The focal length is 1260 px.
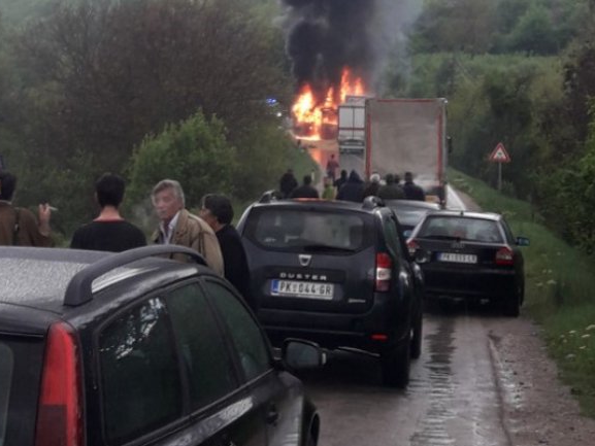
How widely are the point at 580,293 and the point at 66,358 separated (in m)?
15.2

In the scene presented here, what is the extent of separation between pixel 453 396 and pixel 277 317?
1708 millimetres

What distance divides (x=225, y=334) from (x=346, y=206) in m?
6.70

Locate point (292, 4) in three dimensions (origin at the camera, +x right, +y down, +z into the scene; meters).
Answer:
(-0.20, -8.65, 50.03)

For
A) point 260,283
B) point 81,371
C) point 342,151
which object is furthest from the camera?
point 342,151

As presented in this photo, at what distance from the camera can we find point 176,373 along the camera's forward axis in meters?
4.20

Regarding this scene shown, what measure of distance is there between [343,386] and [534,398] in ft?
5.72

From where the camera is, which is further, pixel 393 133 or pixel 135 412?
pixel 393 133

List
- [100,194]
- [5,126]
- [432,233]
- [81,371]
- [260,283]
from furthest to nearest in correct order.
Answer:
[5,126]
[432,233]
[260,283]
[100,194]
[81,371]

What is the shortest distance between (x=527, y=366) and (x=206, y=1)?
3549cm

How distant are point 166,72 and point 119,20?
13.6 ft

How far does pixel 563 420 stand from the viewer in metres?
10.2

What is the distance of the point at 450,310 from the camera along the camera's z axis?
18390 millimetres

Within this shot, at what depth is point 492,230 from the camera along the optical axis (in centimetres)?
1805

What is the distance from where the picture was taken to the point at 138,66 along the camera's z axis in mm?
44065

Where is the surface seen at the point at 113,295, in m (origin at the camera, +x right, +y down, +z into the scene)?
(-0.57, 0.23, 3.95)

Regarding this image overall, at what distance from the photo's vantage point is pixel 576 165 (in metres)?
22.6

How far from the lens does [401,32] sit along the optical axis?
5159 centimetres

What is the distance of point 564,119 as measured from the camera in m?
30.9

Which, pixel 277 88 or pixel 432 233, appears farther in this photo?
pixel 277 88

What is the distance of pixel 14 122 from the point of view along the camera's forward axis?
62787mm

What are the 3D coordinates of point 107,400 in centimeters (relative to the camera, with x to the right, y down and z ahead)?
(-55, 52, 367)

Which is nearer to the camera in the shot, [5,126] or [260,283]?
[260,283]
